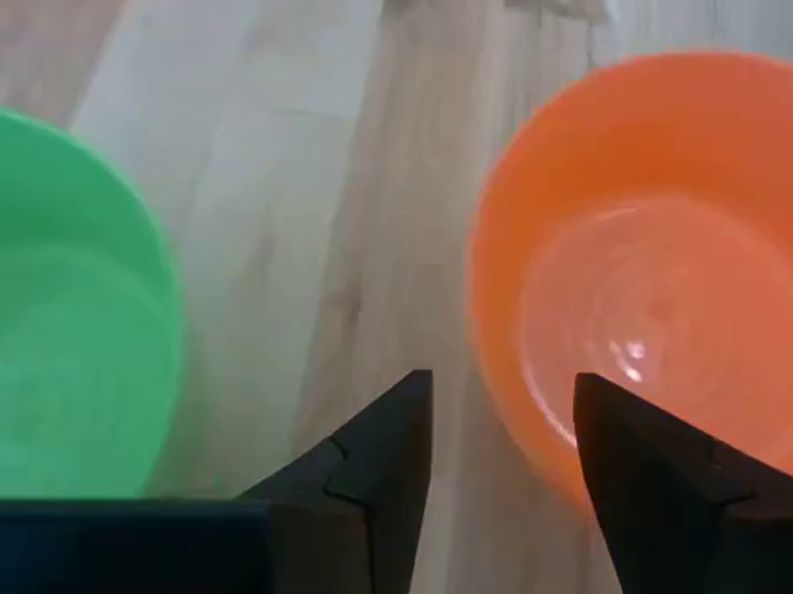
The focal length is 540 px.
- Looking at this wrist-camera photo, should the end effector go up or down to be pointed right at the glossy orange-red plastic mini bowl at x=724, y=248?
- Up
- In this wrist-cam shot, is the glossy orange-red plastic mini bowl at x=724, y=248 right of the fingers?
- Yep
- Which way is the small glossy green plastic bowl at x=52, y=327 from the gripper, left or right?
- Left
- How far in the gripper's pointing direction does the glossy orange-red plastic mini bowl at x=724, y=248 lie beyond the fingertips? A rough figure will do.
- 7 cm
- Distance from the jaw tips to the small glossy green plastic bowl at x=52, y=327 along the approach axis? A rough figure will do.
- 4 cm
